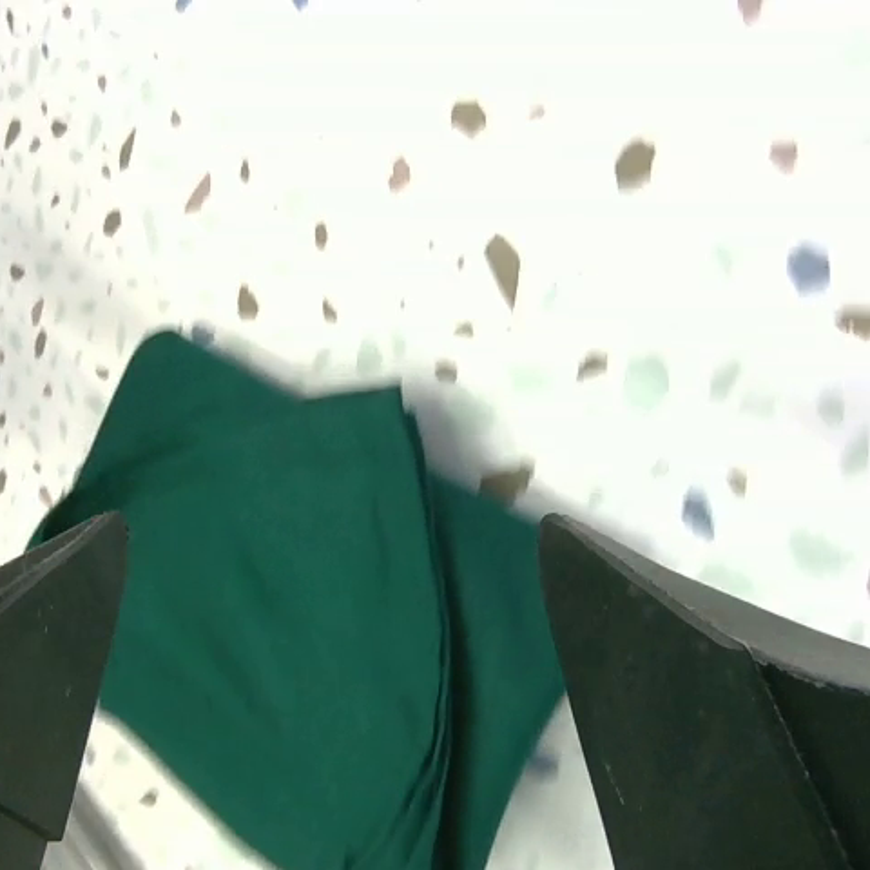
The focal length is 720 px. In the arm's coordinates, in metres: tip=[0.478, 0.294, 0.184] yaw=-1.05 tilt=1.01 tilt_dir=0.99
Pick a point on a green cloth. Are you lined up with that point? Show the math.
Green cloth: pixel (332, 660)
Going straight down, the gripper lands at: (579, 484)
Gap right in the image ≈ -0.087 m
Gap up in the image ≈ -0.075 m
Image right, in the arm's axes = (cos(yaw), sin(yaw)) = (cos(-1.05), sin(-1.05)) = (0.498, -0.867)
Image up, in the arm's axes = (-sin(yaw), cos(yaw)) = (0.867, 0.498)
Move = gap right * image right + gap up * image up = -0.087 * (0.498, -0.867) + (-0.075) * (0.867, 0.498) = (-0.108, 0.038) m
New position = tip + move = (0.478, 0.294) + (-0.108, 0.038) = (0.370, 0.332) m
Distance to move = sqrt((-0.108)^2 + 0.038^2) = 0.114 m
Lined up (within 0.02 m)? 0.114 >= 0.02, so no
